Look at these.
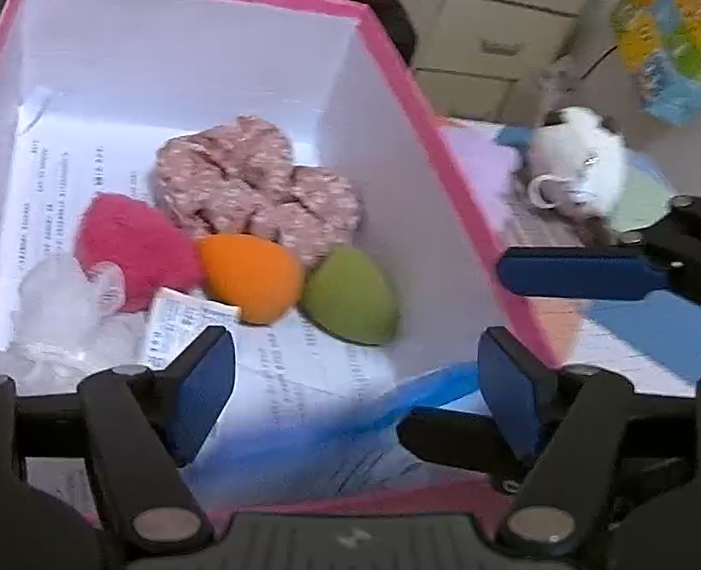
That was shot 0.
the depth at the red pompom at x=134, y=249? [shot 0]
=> approximately 27.9 cm
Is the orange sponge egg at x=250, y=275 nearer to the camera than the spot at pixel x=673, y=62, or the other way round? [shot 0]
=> the orange sponge egg at x=250, y=275
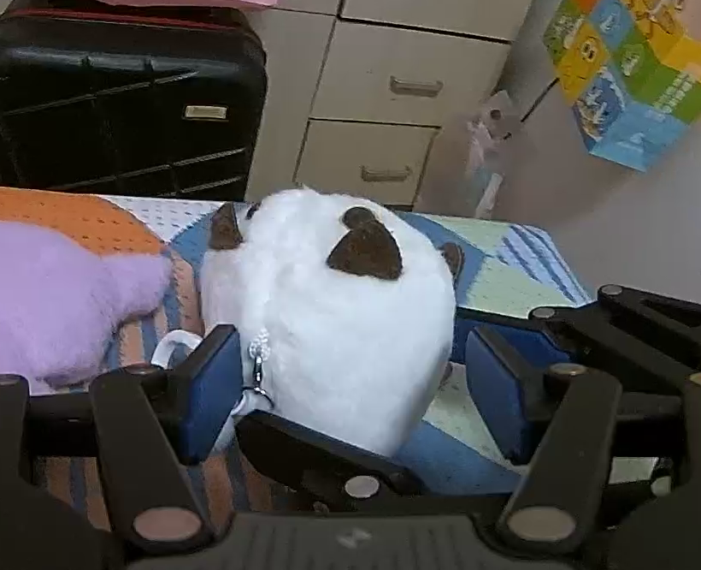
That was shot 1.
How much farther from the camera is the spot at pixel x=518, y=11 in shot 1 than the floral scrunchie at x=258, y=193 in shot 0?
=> 66.7 cm
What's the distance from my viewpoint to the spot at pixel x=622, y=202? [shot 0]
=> approximately 51.7 cm
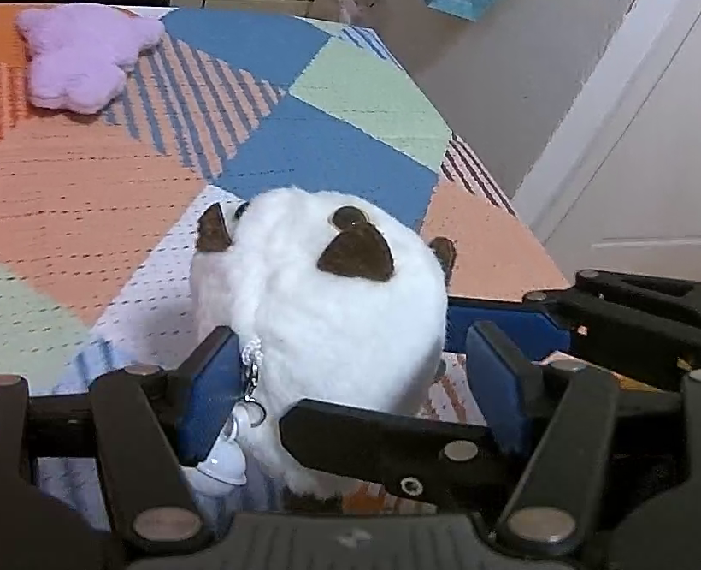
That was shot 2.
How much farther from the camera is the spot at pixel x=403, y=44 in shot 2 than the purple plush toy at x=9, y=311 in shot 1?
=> 102.5 cm
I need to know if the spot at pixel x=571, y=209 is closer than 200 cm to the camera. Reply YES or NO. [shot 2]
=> YES
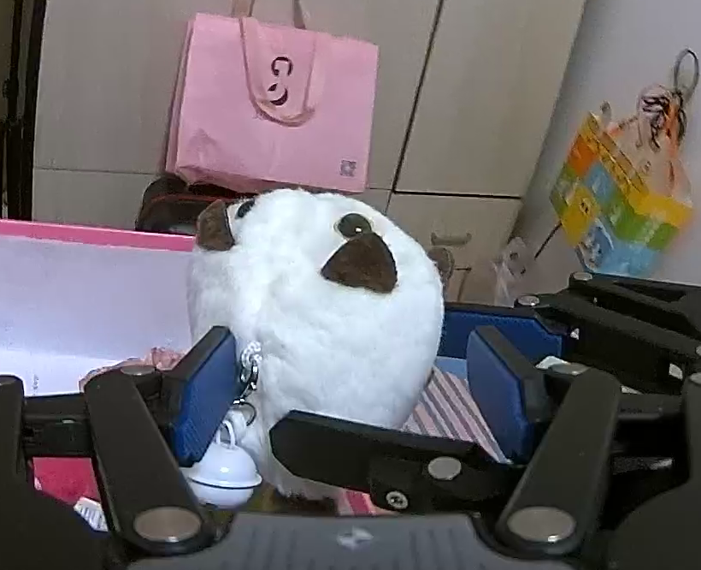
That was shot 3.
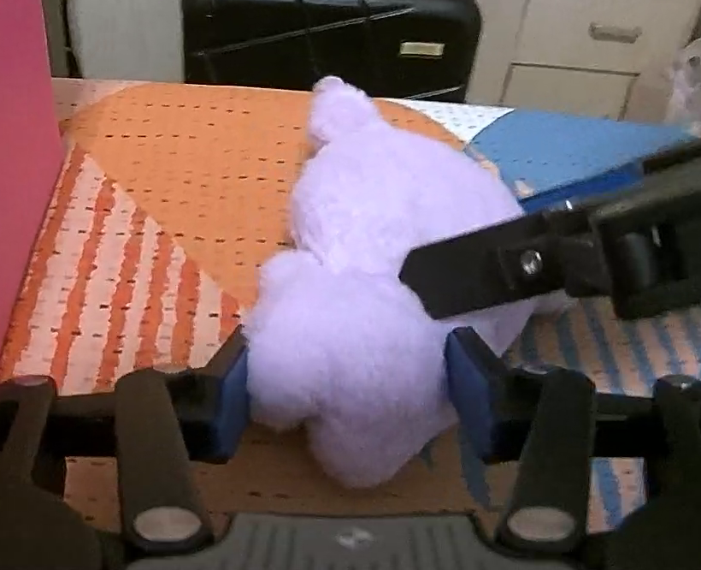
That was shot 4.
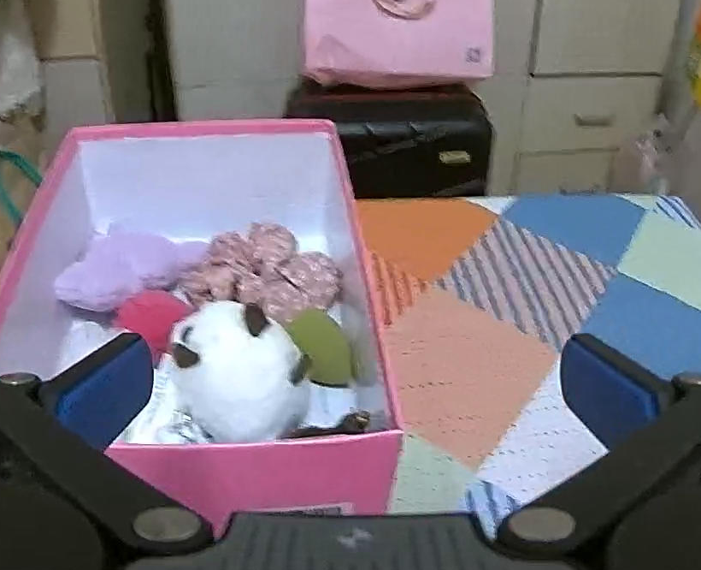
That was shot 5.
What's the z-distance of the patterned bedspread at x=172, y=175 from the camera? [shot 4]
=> approximately 21.8 cm
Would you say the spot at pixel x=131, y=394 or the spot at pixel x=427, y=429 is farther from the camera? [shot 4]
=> the spot at pixel x=427, y=429
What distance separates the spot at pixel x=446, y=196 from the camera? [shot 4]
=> approximately 16.4 cm
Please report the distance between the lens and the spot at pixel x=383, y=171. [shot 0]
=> approximately 33.6 cm
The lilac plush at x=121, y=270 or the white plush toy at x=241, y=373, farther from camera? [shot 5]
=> the lilac plush
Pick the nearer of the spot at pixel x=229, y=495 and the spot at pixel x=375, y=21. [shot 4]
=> the spot at pixel x=229, y=495
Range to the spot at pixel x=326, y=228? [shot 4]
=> approximately 15.8 cm
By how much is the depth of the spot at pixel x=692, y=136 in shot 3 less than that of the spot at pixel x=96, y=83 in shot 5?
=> 23.6 cm
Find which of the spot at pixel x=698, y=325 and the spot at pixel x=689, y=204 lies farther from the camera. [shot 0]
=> the spot at pixel x=698, y=325
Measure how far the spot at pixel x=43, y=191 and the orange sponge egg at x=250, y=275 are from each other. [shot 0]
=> approximately 13.2 cm
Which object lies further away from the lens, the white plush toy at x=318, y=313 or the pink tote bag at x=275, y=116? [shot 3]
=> the pink tote bag
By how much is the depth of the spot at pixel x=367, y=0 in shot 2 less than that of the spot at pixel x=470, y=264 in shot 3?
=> 21.9 cm
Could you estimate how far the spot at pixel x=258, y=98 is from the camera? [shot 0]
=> approximately 38.3 cm
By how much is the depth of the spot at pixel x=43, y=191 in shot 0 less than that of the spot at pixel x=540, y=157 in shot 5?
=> 102.0 cm
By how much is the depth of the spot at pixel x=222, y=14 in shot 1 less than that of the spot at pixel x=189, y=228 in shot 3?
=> 20.1 cm
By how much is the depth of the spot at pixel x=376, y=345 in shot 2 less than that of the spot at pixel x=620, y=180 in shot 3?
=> 83.4 cm
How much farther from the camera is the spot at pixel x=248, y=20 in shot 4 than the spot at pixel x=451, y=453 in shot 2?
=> 52.2 cm
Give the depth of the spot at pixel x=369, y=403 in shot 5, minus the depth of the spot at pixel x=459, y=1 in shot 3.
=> -75.0 cm
